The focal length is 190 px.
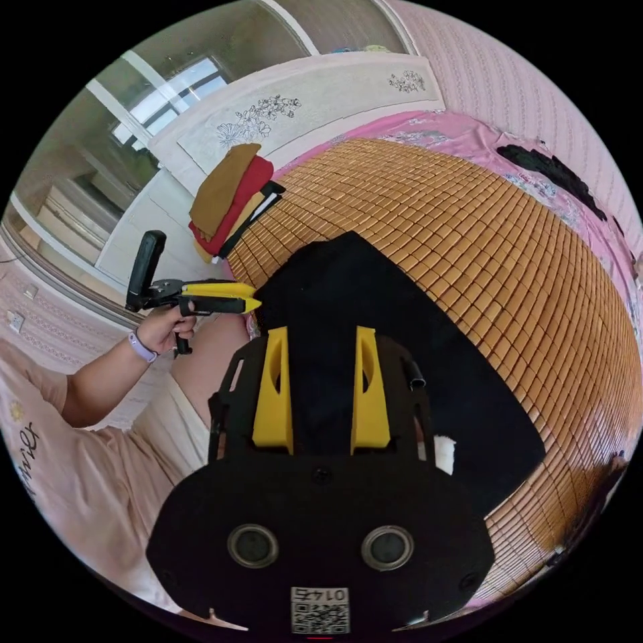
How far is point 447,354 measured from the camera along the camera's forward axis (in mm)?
253

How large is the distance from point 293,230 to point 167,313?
41.5 cm

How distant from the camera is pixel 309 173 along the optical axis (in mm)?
636

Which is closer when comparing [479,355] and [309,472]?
[309,472]

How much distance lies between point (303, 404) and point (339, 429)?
0.07 meters

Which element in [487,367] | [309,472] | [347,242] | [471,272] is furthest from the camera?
[347,242]

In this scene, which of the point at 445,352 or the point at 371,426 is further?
the point at 445,352

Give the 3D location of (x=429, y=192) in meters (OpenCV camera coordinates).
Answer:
(0.298, -0.375, 0.390)

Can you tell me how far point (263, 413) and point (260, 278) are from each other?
0.47 metres

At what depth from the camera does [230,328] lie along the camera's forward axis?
1.363ft

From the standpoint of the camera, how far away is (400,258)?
347 millimetres

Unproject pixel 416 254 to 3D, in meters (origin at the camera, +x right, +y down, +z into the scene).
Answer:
(0.193, -0.151, 0.339)

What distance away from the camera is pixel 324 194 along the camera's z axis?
1.740 ft

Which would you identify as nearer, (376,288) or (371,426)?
(371,426)

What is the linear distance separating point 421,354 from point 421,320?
5.8 cm

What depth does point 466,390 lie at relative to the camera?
22.5 centimetres

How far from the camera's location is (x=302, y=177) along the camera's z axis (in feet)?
2.09

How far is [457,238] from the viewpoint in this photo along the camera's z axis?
0.32 meters

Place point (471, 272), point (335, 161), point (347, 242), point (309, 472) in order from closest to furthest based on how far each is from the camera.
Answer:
point (309, 472), point (471, 272), point (347, 242), point (335, 161)

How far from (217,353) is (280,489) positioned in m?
0.39

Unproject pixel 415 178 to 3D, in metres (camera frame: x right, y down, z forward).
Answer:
(0.287, -0.459, 0.427)

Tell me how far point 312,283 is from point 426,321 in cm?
22.9

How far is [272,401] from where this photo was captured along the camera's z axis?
0.07 meters
